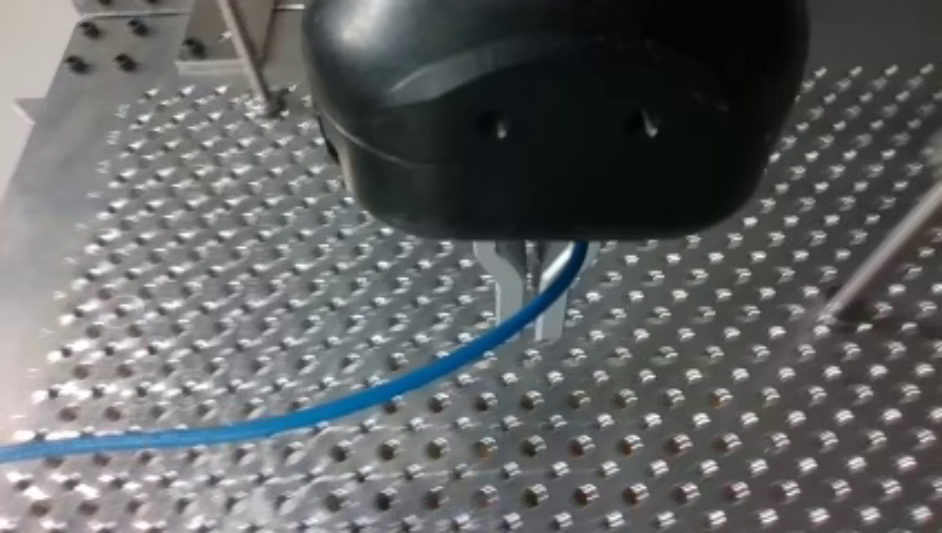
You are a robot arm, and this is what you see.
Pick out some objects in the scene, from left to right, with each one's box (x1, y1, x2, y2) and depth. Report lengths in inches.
metal rod: [218, 0, 278, 113]; 13.6 in
metal rod: [822, 182, 942, 320]; 9.9 in

